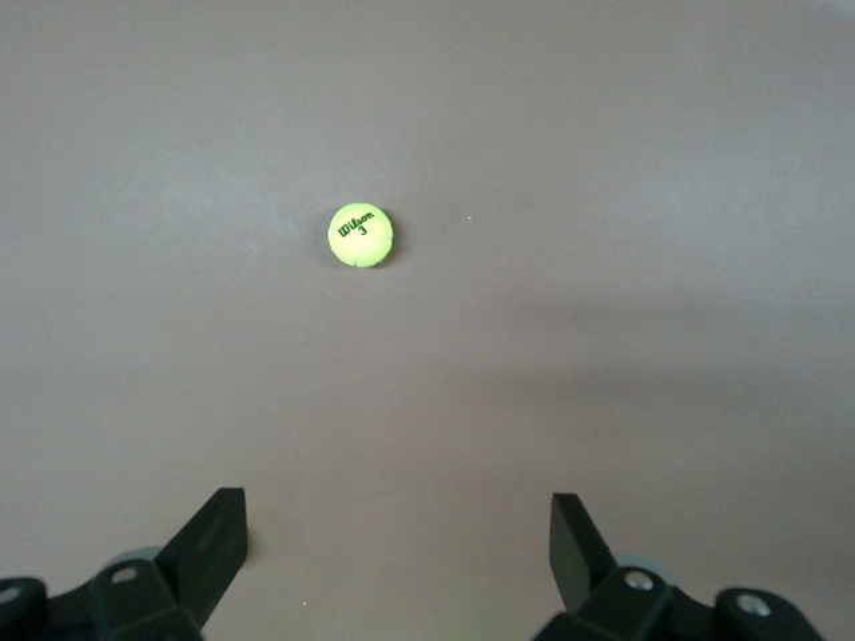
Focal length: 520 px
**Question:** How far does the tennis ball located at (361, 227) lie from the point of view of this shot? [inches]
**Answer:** 21.0

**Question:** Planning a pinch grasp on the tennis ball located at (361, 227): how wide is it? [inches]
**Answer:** 2.6

